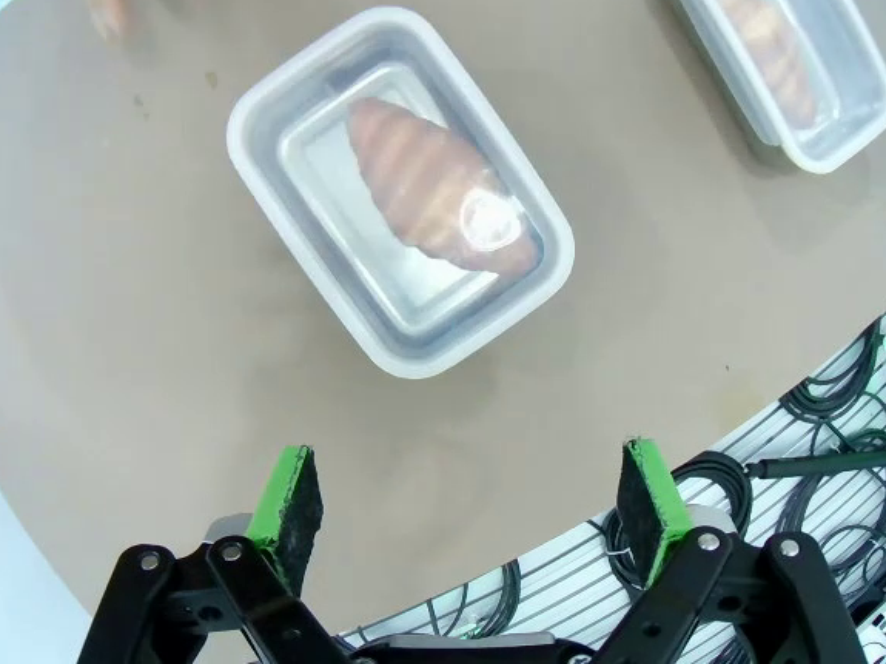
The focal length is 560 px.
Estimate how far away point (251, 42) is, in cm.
33.4
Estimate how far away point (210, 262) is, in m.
0.35
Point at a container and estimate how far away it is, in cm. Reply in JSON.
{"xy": [370, 148], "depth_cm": 34.9}
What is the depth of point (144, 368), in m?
0.36
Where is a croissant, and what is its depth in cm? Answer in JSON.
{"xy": [436, 190], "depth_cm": 34.8}
